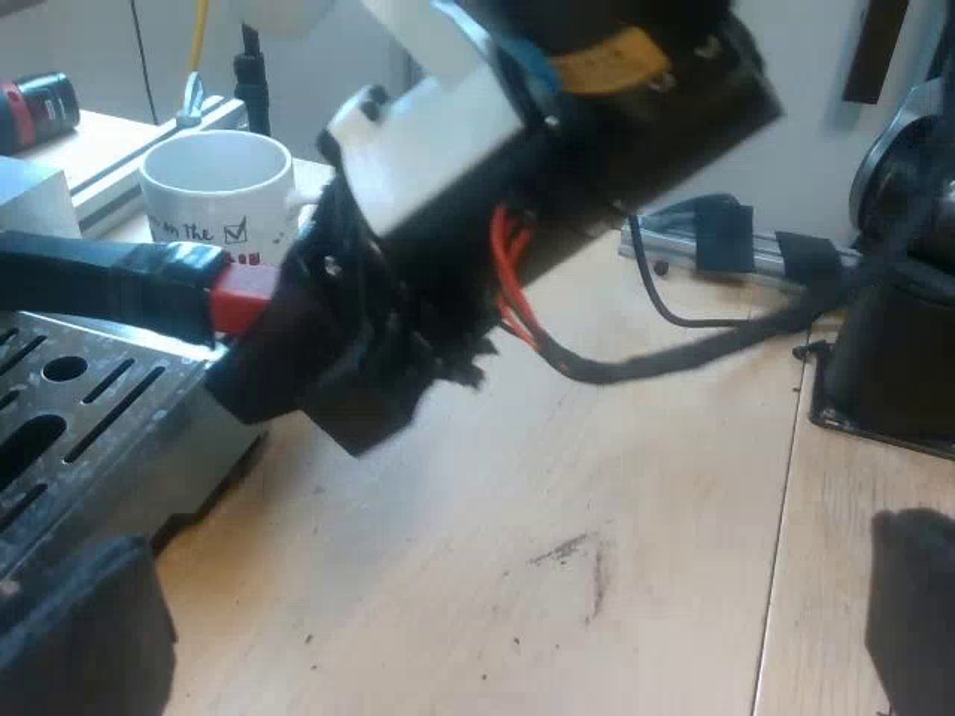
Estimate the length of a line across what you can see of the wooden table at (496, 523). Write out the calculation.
Actual span ~ 31.5 cm
Edges: (202, 523), (867, 525)
Span in the image = sqrt((867 - 202)**2 + (525 - 523)**2) = 665 px
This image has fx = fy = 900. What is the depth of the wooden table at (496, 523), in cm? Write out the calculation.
Depth = focal length * actual span / span in the image = 900 * 31.5 / 665 = 42.6 cm
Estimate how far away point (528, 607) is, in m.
0.390
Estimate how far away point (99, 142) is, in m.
0.708
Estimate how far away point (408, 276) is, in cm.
25.1
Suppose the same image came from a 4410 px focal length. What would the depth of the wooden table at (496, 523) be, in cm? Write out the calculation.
Depth = focal length * actual span / span in the image = 4410 * 31.5 / 665 = 208.9 cm
